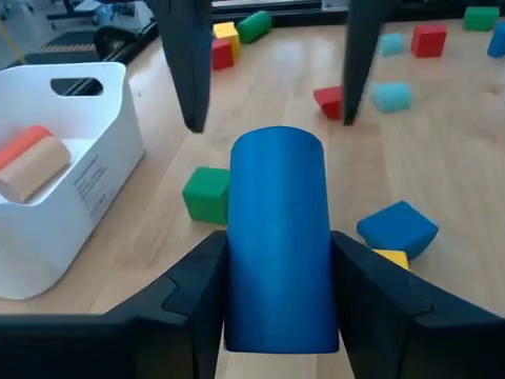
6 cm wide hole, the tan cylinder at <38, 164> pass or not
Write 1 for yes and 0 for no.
1
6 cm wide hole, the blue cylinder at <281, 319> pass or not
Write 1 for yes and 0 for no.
1
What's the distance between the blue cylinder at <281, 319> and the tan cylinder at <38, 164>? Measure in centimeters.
29 cm.
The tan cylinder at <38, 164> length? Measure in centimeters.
6 cm.
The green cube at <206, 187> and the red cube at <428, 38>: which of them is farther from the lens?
The red cube.
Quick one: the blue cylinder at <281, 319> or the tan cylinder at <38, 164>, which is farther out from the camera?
The tan cylinder.
